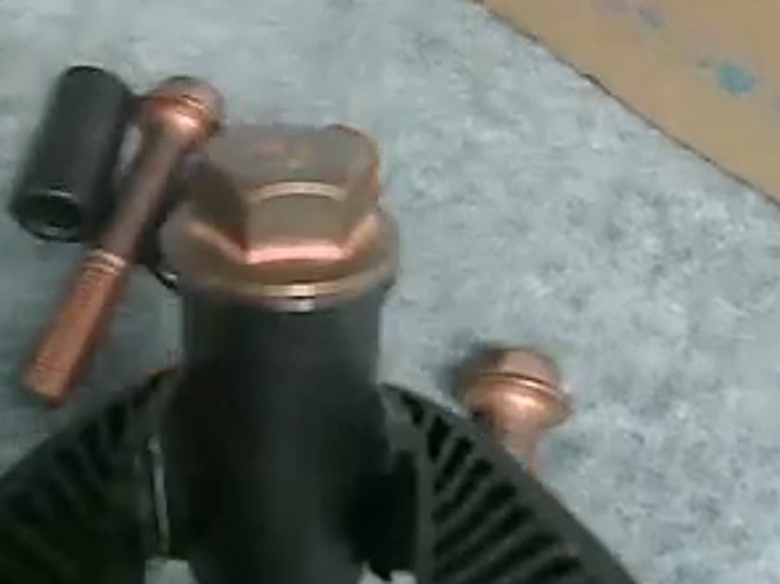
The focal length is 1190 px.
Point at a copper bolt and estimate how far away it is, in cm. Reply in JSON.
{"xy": [183, 112], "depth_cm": 25.0}
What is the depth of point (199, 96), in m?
0.251
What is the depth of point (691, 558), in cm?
21.3
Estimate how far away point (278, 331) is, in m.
0.105
